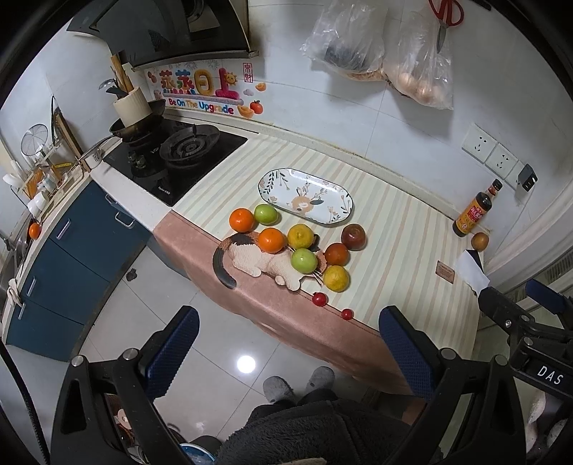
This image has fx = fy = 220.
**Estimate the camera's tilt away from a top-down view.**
roughly 32 degrees

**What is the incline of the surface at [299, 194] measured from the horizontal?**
roughly 1 degree

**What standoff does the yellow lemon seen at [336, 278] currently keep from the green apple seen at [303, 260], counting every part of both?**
roughly 0.9 inches

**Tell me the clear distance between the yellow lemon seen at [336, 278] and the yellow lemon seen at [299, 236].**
roughly 2.8 inches

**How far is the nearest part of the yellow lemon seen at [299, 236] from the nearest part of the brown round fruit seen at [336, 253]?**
roughly 1.5 inches

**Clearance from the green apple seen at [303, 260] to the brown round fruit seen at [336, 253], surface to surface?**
roughly 1.1 inches

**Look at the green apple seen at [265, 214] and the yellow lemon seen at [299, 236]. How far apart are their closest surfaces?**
roughly 2.2 inches

